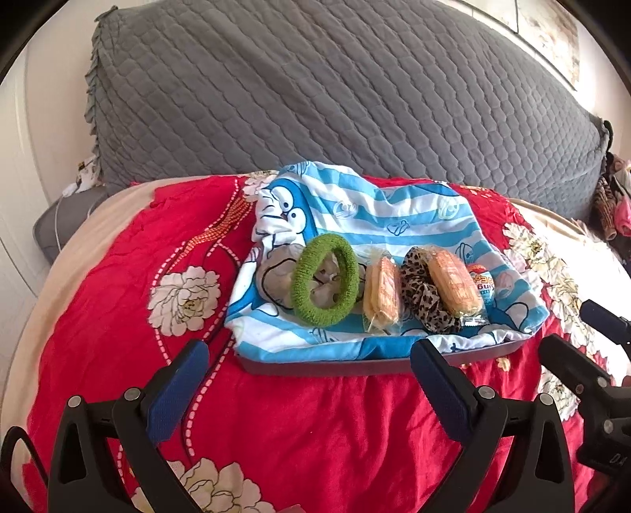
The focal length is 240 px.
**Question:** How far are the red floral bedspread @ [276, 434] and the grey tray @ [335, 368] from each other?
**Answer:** 7.6 cm

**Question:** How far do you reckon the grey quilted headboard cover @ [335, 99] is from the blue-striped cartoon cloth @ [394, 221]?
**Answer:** 33.9 cm

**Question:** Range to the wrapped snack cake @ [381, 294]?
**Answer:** 21.1 cm

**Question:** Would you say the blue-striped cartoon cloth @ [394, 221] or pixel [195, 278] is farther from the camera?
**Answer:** the blue-striped cartoon cloth @ [394, 221]

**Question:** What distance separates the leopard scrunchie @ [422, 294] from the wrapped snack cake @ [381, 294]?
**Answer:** 4.8 cm

